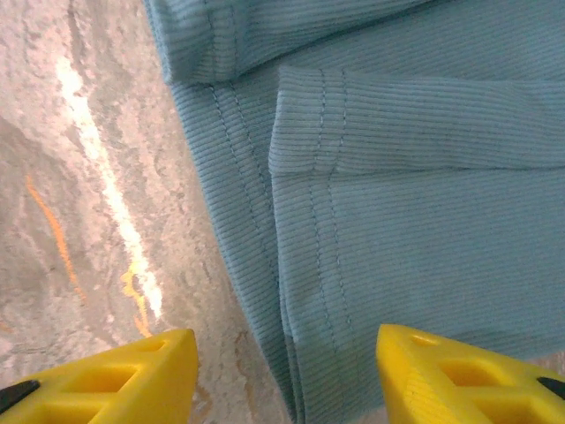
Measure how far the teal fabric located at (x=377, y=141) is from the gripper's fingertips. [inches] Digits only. 2.4
